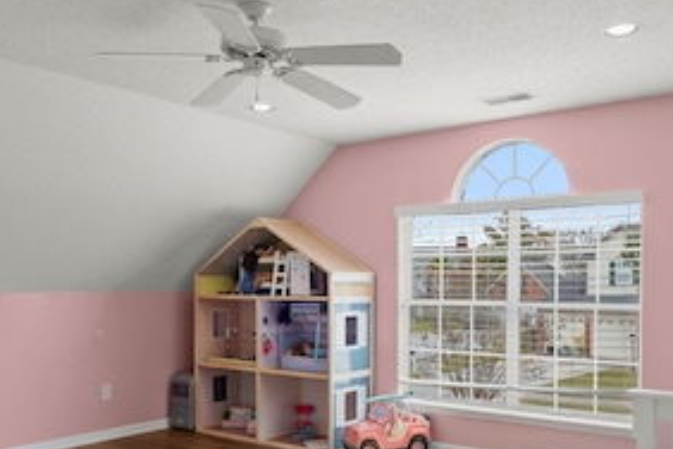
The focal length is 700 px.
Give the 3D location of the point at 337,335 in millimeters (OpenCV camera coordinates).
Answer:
(7, 806, 4916)

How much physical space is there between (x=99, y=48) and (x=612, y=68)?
2.48 metres

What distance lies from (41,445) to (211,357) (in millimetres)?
1448

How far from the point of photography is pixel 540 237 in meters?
4.64

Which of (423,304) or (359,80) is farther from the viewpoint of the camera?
(423,304)

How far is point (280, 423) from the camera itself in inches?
214

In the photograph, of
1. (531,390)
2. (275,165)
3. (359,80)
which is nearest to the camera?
(359,80)

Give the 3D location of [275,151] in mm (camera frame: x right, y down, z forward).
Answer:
(-447, -511, 5182)

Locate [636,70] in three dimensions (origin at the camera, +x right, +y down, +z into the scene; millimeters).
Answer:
(1509, -759, 3623)

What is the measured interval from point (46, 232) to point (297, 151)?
6.13 ft

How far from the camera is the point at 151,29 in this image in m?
3.03

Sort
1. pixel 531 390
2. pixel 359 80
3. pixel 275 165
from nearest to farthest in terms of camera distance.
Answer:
pixel 359 80, pixel 531 390, pixel 275 165

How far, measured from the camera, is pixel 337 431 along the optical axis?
4824mm

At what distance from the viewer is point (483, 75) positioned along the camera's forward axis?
12.0 ft

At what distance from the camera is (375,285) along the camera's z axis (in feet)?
17.2

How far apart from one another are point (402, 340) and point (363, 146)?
150 cm

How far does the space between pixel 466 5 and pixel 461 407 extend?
9.55 ft

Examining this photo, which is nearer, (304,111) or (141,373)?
(304,111)

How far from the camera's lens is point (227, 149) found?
4.88 m

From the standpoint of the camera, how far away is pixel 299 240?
5.31 metres

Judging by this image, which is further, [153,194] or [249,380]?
[249,380]

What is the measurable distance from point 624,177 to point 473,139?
1032 mm

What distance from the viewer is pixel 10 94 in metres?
3.62
